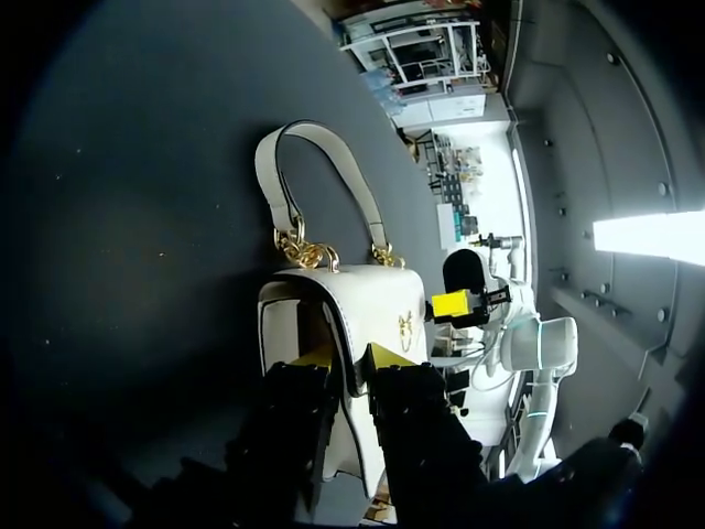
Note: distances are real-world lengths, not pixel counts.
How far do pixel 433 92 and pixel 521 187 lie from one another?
3.22 m

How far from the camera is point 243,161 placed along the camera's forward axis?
0.11 metres

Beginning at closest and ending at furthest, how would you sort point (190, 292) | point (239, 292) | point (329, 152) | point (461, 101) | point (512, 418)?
point (190, 292), point (239, 292), point (329, 152), point (461, 101), point (512, 418)

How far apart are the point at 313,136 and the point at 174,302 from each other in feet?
0.50

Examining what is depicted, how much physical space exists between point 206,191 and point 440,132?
19.975 ft

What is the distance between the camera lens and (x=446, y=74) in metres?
2.97

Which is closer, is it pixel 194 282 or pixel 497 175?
pixel 194 282

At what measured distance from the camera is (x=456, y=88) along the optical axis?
3378mm

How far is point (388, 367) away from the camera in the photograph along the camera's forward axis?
0.275 ft

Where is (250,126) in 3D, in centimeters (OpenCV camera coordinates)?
(-6.0, -8.1, 11.2)

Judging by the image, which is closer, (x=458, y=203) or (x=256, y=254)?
(x=256, y=254)

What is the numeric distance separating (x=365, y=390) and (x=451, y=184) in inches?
224.84

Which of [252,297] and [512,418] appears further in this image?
[512,418]

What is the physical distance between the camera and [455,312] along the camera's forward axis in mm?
230

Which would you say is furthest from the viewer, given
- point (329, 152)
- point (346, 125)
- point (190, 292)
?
point (346, 125)

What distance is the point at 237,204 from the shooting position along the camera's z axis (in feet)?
0.35

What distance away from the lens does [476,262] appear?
31.5 cm

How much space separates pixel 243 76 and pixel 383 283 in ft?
0.55

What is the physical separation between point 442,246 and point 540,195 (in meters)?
4.92

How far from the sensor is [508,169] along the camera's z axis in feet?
15.10

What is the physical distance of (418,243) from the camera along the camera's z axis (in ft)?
1.95

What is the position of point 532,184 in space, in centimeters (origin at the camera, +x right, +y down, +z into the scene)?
(435.3, -187.1, 415.8)

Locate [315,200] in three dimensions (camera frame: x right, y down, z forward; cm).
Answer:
(-2.8, -4.8, 17.3)
